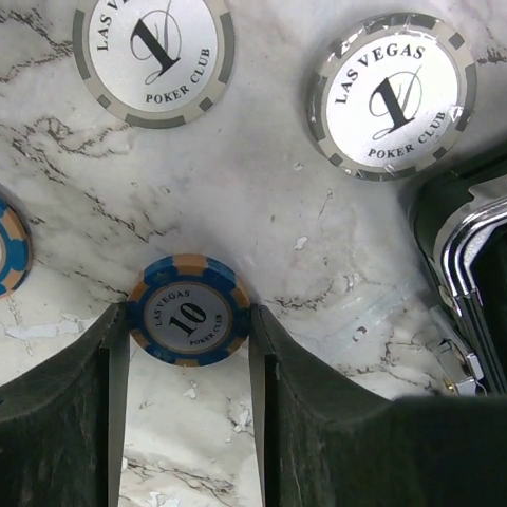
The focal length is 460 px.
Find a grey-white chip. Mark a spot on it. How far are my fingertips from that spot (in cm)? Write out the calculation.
Where the fingertips would meet: pixel (194, 314), depth: about 14.9 cm
Grey-white chip: pixel (393, 78), depth: about 11.0 cm
Forward = object depth - fingertip depth = 11.0 - 14.9 = -3.9 cm
Right of the fingertips: about 4.9 cm
Down from the fingertips: about -6.2 cm
Total distance = sqrt(forward^2 + right^2 + down^2) = sqrt((-3.9)^2 + 4.9^2 + (-6.2)^2) = 8.8 cm
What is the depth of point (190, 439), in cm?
18.2
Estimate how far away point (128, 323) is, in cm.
12.3
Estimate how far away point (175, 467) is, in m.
0.19
